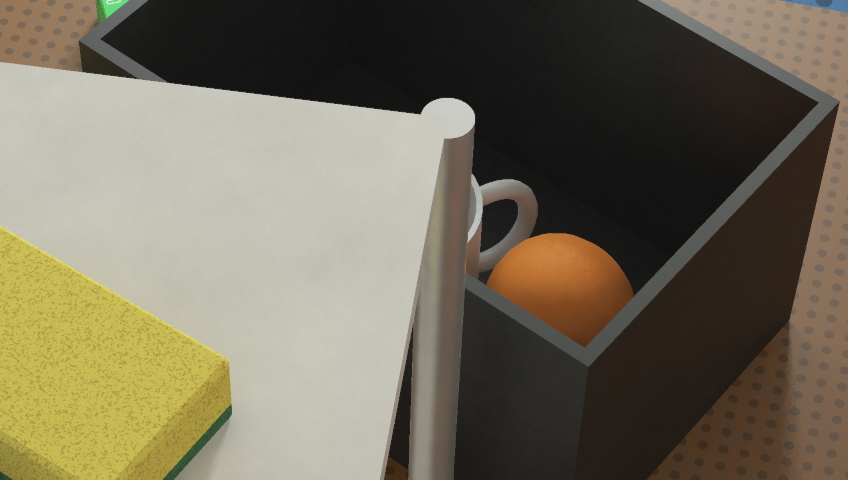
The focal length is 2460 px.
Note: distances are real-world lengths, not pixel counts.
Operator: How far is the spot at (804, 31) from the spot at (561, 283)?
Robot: Approximately 12.6 inches.
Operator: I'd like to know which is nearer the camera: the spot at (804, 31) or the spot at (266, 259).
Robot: The spot at (266, 259) is in front.
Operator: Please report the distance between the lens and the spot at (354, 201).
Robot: That's 36.3 inches.
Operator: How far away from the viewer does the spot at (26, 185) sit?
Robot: Roughly 36.4 inches from the viewpoint.
